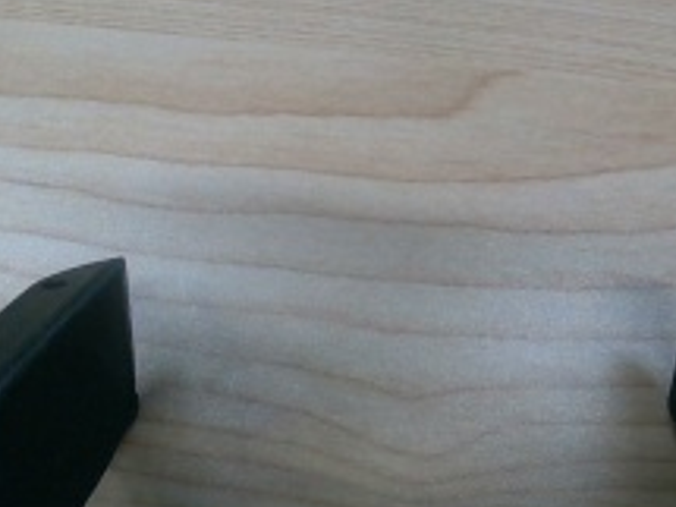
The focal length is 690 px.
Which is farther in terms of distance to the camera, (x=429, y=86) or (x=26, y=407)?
(x=429, y=86)

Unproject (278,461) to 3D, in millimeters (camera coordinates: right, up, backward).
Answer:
(-9, -30, -98)

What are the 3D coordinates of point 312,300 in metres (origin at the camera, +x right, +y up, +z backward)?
(-0.004, -0.008, -0.110)

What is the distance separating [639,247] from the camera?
0.11 meters

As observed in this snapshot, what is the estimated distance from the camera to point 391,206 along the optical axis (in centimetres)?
11.7

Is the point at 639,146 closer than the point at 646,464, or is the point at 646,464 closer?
the point at 646,464

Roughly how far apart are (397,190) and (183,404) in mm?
50

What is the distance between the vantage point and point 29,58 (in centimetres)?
13.3

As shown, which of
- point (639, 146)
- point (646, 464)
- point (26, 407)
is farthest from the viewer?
point (639, 146)

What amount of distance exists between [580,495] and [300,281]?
0.05 metres

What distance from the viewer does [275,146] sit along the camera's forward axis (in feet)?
0.41

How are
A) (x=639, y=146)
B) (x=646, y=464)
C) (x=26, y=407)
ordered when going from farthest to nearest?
(x=639, y=146)
(x=646, y=464)
(x=26, y=407)

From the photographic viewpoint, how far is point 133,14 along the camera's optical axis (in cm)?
13.9

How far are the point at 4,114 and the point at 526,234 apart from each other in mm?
97

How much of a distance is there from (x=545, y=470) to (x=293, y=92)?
0.258 feet

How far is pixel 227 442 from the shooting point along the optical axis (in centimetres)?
10.0

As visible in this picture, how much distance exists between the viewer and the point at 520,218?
0.12 m

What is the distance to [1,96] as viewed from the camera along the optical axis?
12.9 centimetres

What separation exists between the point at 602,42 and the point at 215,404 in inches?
3.94

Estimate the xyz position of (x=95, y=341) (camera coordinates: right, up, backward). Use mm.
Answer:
(-28, -10, -79)

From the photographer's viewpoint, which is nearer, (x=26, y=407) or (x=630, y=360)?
(x=26, y=407)

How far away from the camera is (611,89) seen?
129mm

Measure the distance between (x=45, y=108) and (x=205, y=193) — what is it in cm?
3.7
